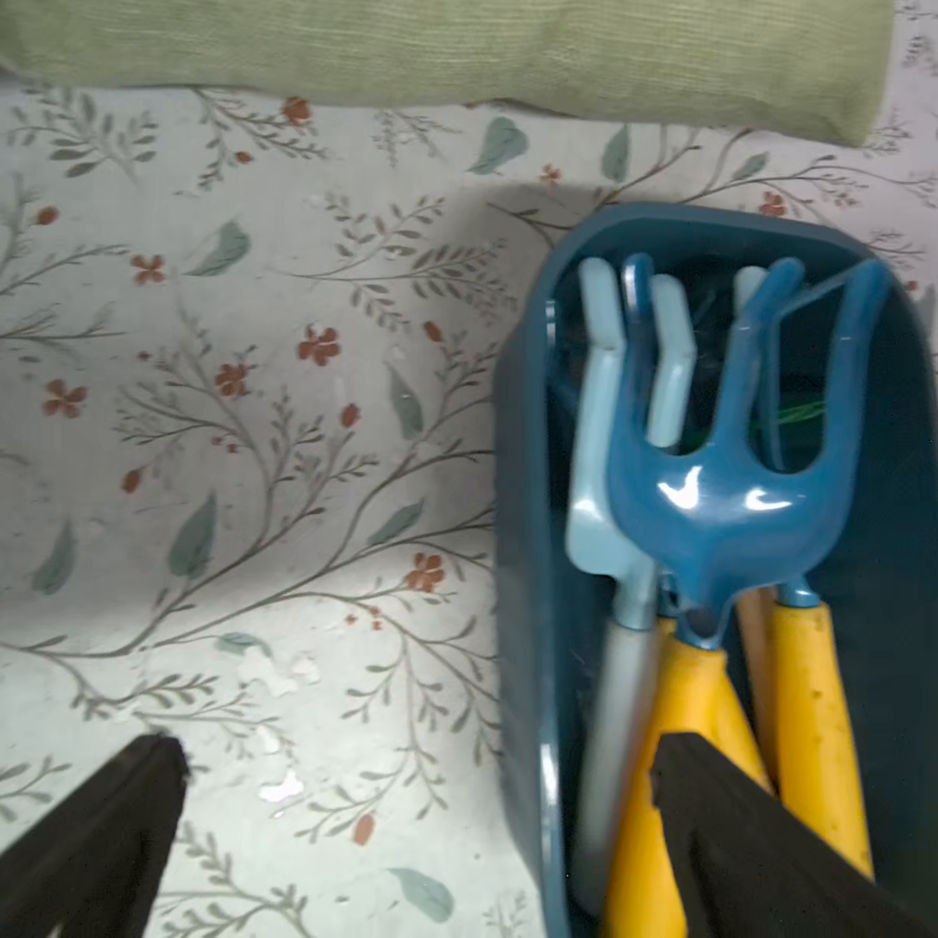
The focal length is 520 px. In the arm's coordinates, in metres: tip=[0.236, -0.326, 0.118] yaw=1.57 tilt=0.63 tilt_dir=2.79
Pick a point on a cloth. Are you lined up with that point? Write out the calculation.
Cloth: pixel (206, 406)
Spot straight below the gripper: (363, 642)
Gap right in the image ≈ -0.058 m
Gap up in the image ≈ 0.084 m
Image right, in the arm's axes = (cos(yaw), sin(yaw)) = (cos(1.57), sin(1.57)) = (0.001, 1.000)
Image up, in the arm's axes = (-sin(yaw), cos(yaw)) = (-1.000, 0.001)
Move = gap right × image right + gap up × image up = -0.058 × (0.001, 1.000) + 0.084 × (-1.000, 0.001) = (-0.084, -0.058) m
Target = tip + move = (0.236, -0.326) + (-0.084, -0.058) = (0.152, -0.384) m
Distance to move = √((-0.084)² + (-0.058)²) = 0.102 m
Lined up (within 0.02 m)? 0.102 ≥ 0.02, so no
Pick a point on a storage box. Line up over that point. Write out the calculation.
Storage box: pixel (913, 650)
Spot straight below the gripper: (363, 642)
Gap right in the image ≈ 0.206 m
Gap up in the image ≈ -0.005 m
Image right, in the arm's axes = (cos(yaw), sin(yaw)) = (cos(1.57), sin(1.57)) = (0.001, 1.000)
Image up, in the arm's axes = (-sin(yaw), cos(yaw)) = (-1.000, 0.001)
Move = gap right × image right + gap up × image up = 0.206 × (0.001, 1.000) + (-0.005) × (-1.000, 0.001) = (0.005, 0.206) m
Target = tip + move = (0.236, -0.326) + (0.005, 0.206) = (0.241, -0.120) m
Distance to move = √(0.005² + 0.206²) = 0.206 m
Lined up before the move (within 0.02 m)? 0.206 ≥ 0.02, so no
